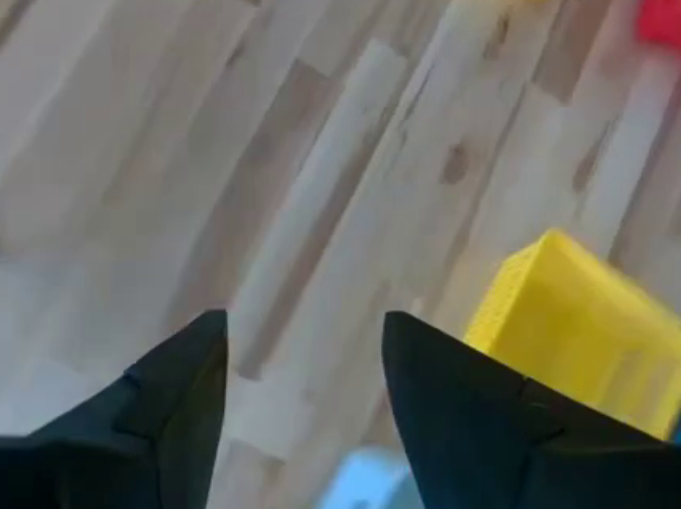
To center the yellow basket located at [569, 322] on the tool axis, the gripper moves 24 cm to the right and 15 cm down.
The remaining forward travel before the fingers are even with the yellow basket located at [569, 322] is 28 cm.
